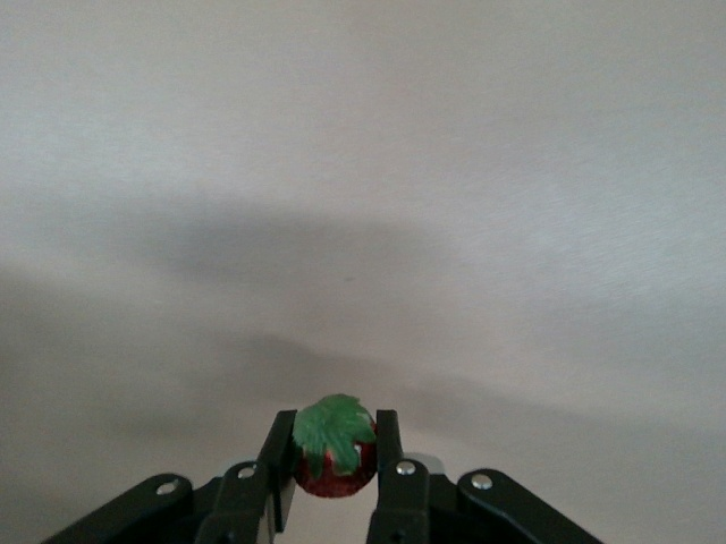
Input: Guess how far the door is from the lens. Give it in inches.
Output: I don't see a door.
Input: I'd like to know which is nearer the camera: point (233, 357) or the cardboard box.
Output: I can't find the cardboard box in this picture.
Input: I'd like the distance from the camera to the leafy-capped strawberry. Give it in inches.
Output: 5.0 inches.
